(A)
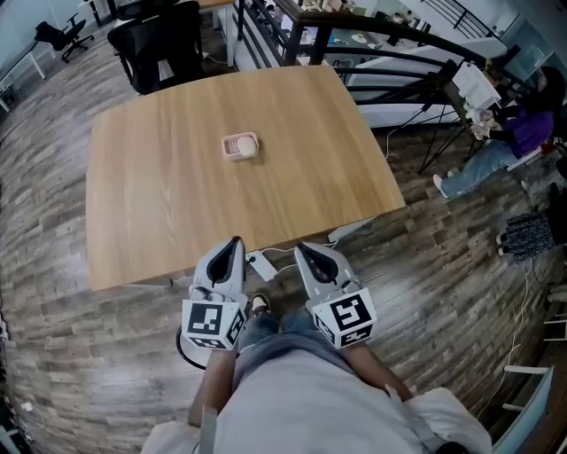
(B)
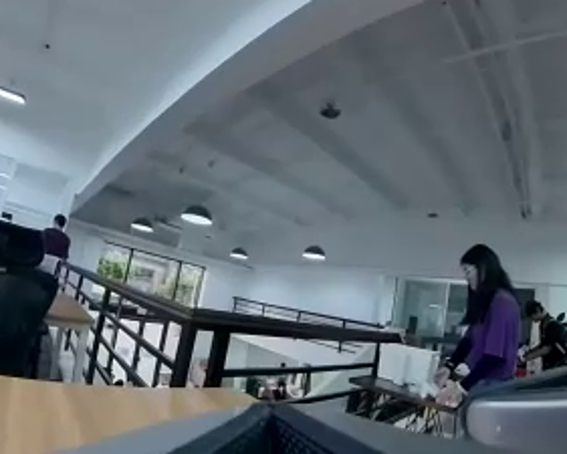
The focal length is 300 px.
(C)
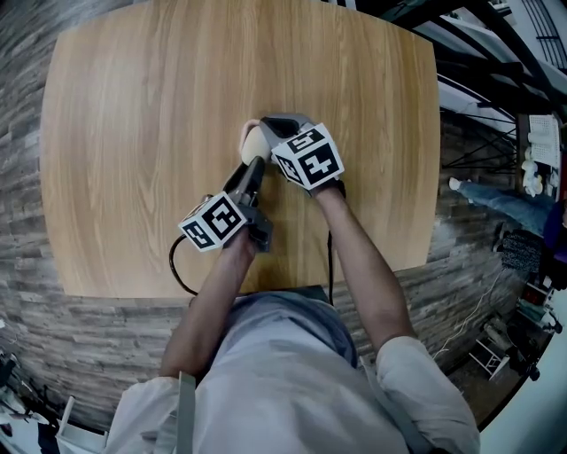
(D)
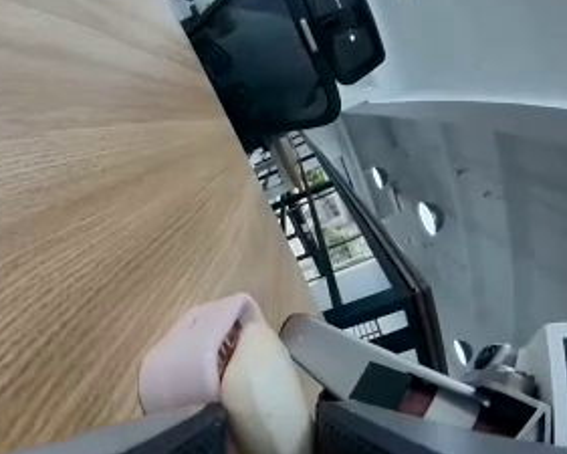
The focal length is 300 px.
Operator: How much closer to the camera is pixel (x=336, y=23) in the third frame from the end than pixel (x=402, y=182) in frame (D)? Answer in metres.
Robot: 5.75 m
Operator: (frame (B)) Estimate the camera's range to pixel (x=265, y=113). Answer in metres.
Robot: Roughly 4.17 m
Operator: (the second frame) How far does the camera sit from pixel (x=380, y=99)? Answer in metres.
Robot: Roughly 3.45 m
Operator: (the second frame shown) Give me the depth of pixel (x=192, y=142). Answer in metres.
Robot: Roughly 5.08 m
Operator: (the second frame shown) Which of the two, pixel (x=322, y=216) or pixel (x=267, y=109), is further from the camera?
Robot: Pixel (x=322, y=216)
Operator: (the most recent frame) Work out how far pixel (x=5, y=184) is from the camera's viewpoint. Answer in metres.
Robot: Roughly 0.08 m
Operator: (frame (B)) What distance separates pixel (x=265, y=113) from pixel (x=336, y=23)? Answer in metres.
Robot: Roughly 3.25 m
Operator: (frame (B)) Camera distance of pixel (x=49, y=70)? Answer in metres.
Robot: Roughly 3.49 m
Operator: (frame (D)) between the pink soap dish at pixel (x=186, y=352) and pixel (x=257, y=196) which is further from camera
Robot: Pixel (x=257, y=196)
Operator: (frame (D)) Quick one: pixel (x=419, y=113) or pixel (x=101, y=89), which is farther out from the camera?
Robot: Pixel (x=419, y=113)
